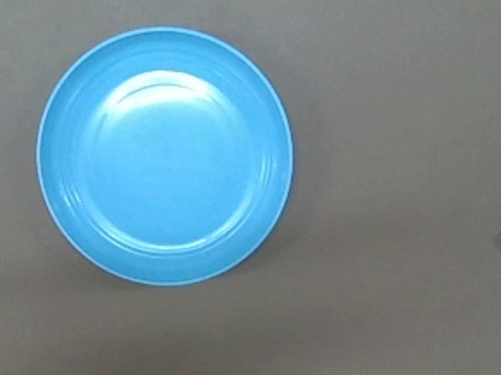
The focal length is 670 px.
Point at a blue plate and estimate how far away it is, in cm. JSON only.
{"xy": [166, 159], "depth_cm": 53.3}
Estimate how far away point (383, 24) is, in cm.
51.9
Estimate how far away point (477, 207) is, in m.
0.558
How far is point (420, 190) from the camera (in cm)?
55.3
